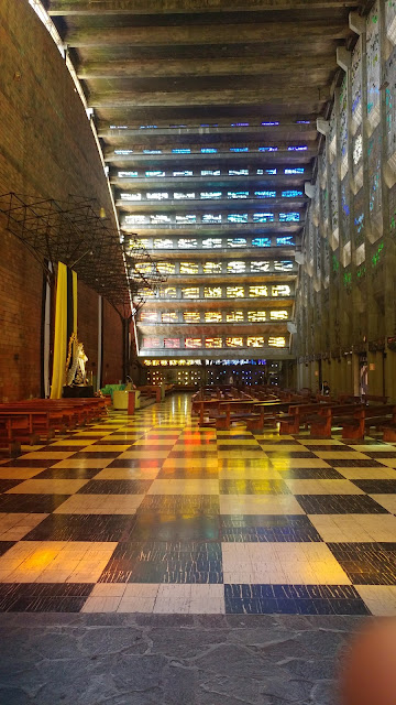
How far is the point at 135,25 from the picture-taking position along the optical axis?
20.0 meters

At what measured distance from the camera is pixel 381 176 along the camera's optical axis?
52.4 feet

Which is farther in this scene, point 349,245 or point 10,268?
point 349,245

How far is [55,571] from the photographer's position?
3236 mm

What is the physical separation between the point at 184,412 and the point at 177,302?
66.8 feet

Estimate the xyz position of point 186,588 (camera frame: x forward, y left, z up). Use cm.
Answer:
(295, 7, -143)

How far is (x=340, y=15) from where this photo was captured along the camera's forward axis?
63.7 ft

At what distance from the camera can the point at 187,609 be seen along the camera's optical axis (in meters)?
2.68

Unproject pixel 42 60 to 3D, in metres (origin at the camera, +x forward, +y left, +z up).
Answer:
(16.30, 5.20, 9.77)

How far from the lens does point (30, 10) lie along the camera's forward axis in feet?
49.5

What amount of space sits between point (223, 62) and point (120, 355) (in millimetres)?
17200

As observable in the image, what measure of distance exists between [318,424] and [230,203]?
83.3 feet

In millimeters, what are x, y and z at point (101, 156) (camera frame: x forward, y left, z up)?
(28703, 5669, 11499)

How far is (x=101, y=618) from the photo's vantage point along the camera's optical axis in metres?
2.59

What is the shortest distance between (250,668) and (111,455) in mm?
5941

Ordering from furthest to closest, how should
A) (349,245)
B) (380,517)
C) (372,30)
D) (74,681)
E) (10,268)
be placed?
(349,245) → (372,30) → (10,268) → (380,517) → (74,681)

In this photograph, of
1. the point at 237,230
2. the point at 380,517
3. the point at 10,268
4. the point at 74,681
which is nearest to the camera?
the point at 74,681

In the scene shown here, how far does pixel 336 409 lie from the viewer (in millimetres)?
10180

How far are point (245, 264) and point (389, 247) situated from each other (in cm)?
2084

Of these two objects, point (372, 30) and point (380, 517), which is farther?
point (372, 30)

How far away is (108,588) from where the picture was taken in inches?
116

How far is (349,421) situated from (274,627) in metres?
8.06

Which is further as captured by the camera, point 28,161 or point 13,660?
point 28,161
